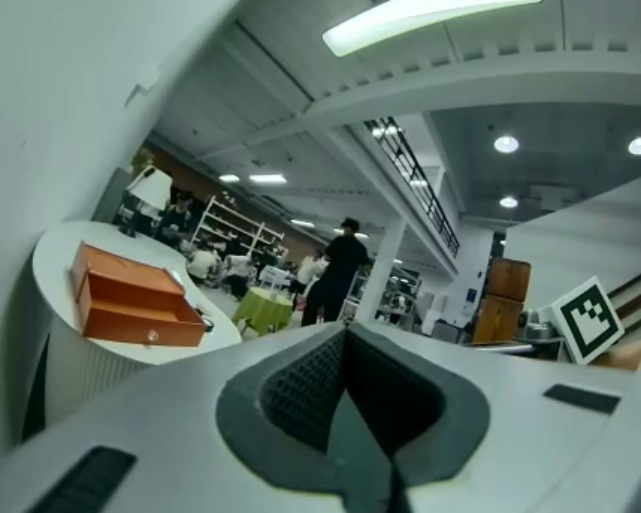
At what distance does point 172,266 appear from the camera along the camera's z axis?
0.956 metres

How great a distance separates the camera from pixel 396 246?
3763 millimetres

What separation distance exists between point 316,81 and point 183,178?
425.3 cm

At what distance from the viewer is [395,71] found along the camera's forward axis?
51.96 inches

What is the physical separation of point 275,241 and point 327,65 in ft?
13.670

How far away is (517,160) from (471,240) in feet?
11.316

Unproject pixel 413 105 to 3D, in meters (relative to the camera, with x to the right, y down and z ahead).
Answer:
(0.688, -1.116, 1.359)

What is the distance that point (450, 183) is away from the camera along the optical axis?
19.162 ft

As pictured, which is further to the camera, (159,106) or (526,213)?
(526,213)

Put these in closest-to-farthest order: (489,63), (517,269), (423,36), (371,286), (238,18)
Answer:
(517,269)
(489,63)
(423,36)
(238,18)
(371,286)

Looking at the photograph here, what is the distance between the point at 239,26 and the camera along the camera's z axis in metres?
1.330

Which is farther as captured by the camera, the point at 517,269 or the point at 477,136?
the point at 477,136

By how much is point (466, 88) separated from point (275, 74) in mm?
1734

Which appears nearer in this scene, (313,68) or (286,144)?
(313,68)

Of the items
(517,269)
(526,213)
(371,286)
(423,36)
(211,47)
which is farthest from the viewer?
(526,213)

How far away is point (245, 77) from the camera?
202.8cm

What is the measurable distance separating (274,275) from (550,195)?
25.567 feet

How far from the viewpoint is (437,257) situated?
5479mm

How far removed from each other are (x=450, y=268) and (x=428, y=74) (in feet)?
20.941

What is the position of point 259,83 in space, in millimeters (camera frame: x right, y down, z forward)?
(-749, -1931, 2075)

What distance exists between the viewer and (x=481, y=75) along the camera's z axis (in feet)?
2.879

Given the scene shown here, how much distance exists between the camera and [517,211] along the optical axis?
5.876 metres

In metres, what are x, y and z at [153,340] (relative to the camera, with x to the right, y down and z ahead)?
(-0.312, 0.166, 0.377)
